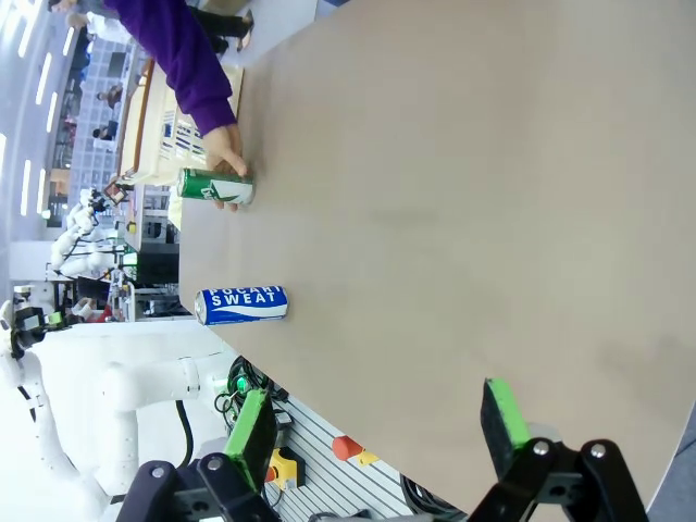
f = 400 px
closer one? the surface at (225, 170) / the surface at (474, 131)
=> surface at (474, 131)
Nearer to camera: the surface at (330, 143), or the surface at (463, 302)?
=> surface at (463, 302)
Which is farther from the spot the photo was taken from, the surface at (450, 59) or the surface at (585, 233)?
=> surface at (450, 59)
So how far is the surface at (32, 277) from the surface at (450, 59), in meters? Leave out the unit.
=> 4.733
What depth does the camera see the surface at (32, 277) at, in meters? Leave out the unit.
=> 3.468
